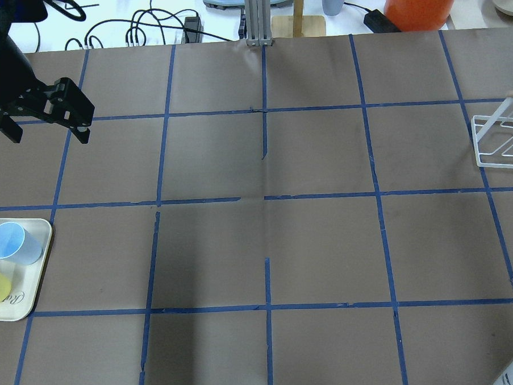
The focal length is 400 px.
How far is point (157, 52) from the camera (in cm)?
108.8
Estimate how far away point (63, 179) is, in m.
0.937
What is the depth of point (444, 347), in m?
0.739
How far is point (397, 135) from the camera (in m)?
0.936
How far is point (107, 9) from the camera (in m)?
1.284
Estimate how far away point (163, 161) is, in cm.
94.2
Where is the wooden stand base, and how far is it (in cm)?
(297, 25), 114.3 cm
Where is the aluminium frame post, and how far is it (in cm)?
(258, 12), 96.8 cm
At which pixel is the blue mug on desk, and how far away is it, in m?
(331, 8), 1.191 m
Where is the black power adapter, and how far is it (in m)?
(192, 33), 1.179 m
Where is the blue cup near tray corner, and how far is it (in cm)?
(9, 241), 83.3 cm
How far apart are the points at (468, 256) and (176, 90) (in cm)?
78.4
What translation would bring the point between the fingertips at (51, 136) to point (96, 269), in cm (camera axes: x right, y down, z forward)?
-6.6, 22.7, 30.8
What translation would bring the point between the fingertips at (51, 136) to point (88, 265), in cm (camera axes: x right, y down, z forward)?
-8.4, 22.0, 31.0
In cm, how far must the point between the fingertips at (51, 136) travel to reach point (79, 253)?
39.8
